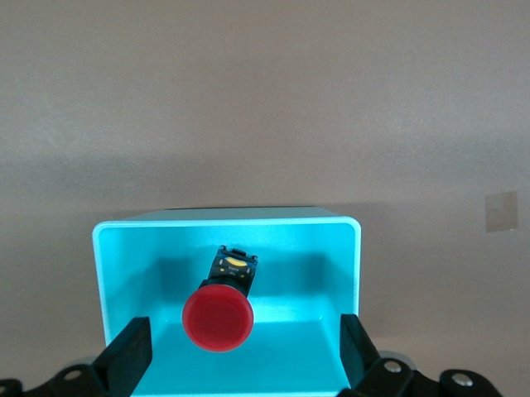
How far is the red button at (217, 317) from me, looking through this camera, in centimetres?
17.0 centimetres

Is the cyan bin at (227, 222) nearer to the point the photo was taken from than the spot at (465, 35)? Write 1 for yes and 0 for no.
1

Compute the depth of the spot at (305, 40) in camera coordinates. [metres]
0.218 metres

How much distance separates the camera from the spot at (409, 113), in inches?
8.9 inches

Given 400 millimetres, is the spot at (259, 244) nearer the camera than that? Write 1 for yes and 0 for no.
1

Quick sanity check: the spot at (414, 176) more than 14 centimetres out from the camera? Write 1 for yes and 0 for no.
1

